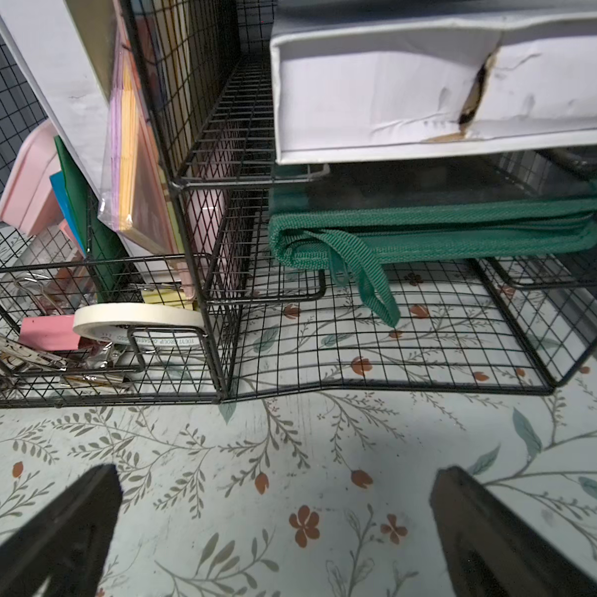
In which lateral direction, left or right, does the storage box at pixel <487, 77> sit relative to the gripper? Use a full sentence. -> The storage box at pixel <487, 77> is positioned to the gripper's right.
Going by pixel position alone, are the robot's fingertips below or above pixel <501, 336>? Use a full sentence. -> The robot's fingertips appear below pixel <501, 336> in the picture.
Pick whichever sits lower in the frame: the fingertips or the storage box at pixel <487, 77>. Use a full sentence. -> The fingertips are lower in the frame.
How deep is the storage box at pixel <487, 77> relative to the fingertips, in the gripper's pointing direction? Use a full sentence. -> Depth-wise, along the approach, the storage box at pixel <487, 77> lies in front of the fingers by 84 millimetres.
